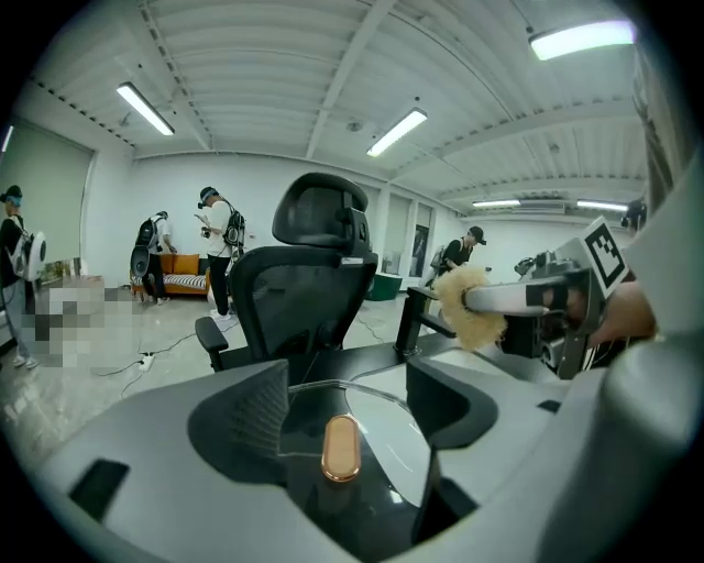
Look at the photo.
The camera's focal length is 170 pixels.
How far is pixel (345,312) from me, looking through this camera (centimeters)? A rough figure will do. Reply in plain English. From the viewpoint of this photo, pixel (345,312) is 66 centimetres away.
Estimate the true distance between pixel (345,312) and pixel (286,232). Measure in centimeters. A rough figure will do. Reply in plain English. From pixel (345,312) to pixel (286,232) it is 42 centimetres.
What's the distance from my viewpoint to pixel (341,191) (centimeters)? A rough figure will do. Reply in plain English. The distance between the lens and pixel (341,191) is 40 centimetres.
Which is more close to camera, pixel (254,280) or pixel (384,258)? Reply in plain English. In this photo, of pixel (254,280) and pixel (384,258), the one closer to the camera is pixel (254,280).
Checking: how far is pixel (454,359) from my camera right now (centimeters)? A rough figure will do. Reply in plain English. Relative to the camera, pixel (454,359) sits at a depth of 41 centimetres.
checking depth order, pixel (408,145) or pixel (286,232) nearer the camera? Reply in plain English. In this photo, of pixel (408,145) and pixel (286,232), the one closer to the camera is pixel (286,232).
